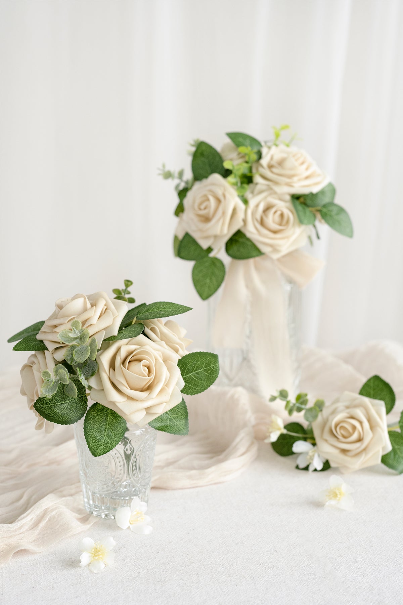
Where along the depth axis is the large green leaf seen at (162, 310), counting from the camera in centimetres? Approximately 76.6 cm
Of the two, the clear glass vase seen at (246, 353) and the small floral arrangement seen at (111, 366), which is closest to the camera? The small floral arrangement
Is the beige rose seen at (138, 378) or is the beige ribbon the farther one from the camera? The beige ribbon
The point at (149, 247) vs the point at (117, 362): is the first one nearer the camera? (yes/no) No
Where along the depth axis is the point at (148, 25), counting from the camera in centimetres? Approximately 113.0 cm
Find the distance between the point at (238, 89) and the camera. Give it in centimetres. Approximately 121.6 cm
